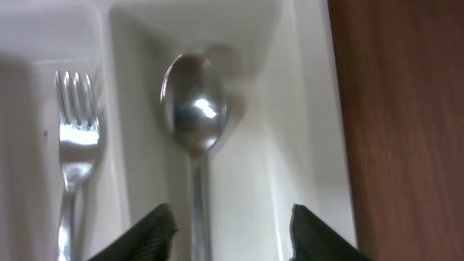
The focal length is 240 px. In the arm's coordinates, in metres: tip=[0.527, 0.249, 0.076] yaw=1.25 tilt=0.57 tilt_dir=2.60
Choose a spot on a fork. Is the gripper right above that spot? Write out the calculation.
Fork: at (76, 146)
Spot straight below the gripper: (215, 191)
Offset right in the picture ≈ -0.095 m
Offset up in the picture ≈ 0.030 m
Picture right, in the arm's axes = (cos(yaw), sin(yaw)) = (cos(1.25), sin(1.25)) = (0.315, 0.949)
Picture up, in the arm's axes = (-sin(yaw), cos(yaw)) = (-0.949, 0.315)
Move = offset right × picture right + offset up × picture up = -0.095 × (0.315, 0.949) + 0.030 × (-0.949, 0.315) = (-0.058, -0.081) m
Goal = tip + move = (0.527, 0.249) + (-0.058, -0.081) = (0.469, 0.168) m
Distance to move = √((-0.058)² + (-0.081)²) = 0.100 m
Lined up (within 0.02 m)? 0.100 ≥ 0.02, so no
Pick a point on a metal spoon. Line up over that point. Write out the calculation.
Metal spoon: at (194, 109)
Spot straight below the gripper: (215, 191)
Offset right in the picture ≈ -0.015 m
Offset up in the picture ≈ 0.055 m
Picture right, in the arm's axes = (cos(yaw), sin(yaw)) = (cos(1.25), sin(1.25)) = (0.315, 0.949)
Picture up, in the arm's axes = (-sin(yaw), cos(yaw)) = (-0.949, 0.315)
Move = offset right × picture right + offset up × picture up = -0.015 × (0.315, 0.949) + 0.055 × (-0.949, 0.315) = (-0.057, 0.003) m
Goal = tip + move = (0.527, 0.249) + (-0.057, 0.003) = (0.470, 0.252) m
Distance to move = √((-0.057)² + 0.003²) = 0.057 m
Lined up to begin with (within 0.02 m)? 0.057 ≥ 0.02, so no
